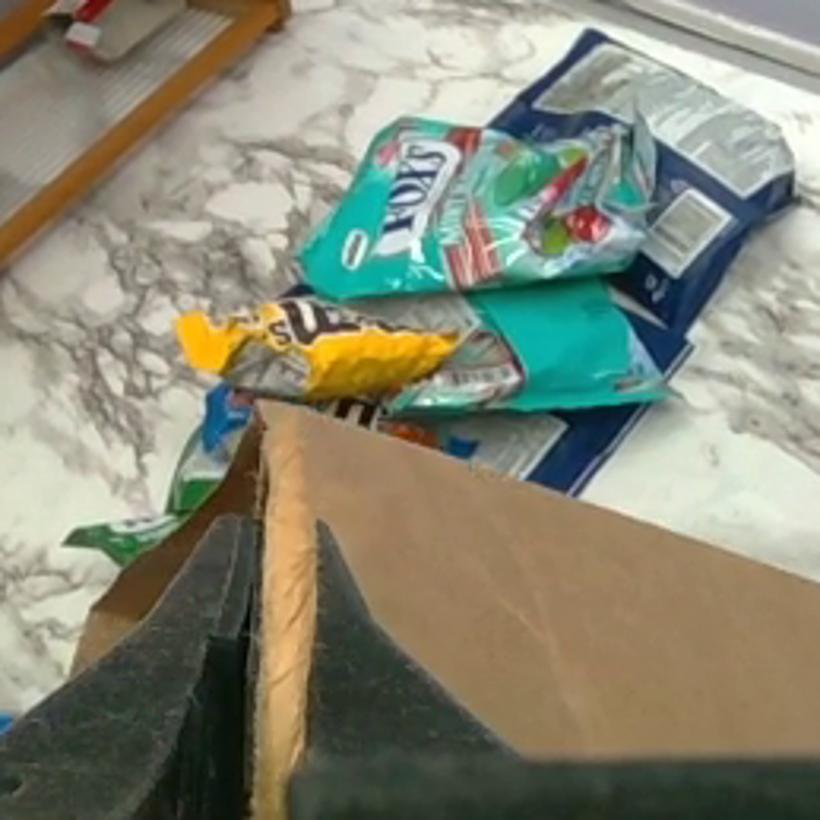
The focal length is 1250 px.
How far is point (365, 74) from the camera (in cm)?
79.4
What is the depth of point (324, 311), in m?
0.549
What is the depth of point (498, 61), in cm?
77.8
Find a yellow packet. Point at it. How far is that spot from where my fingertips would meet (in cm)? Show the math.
Where the fingertips would meet: pixel (265, 539), depth ≈ 14.9 cm
Yellow packet: pixel (305, 349), depth ≈ 53.0 cm
Forward = object depth - fingertip depth = 53.0 - 14.9 = 38.1 cm
Right of the fingertips ≈ 0.0 cm
Down from the fingertips ≈ -3.3 cm
Total distance = √(forward² + right² + down²) = √(38.1² + 0.0² + (-3.3)²) = 38.2 cm
